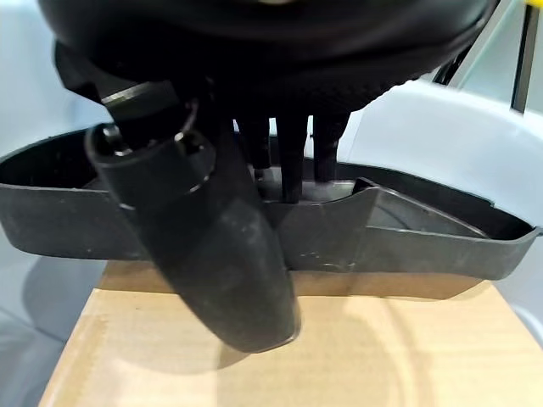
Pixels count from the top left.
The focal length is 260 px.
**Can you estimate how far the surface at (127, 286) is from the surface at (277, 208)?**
Approx. 104mm

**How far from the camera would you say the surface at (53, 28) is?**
Approx. 48mm

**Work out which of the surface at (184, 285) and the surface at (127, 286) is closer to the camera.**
The surface at (184, 285)

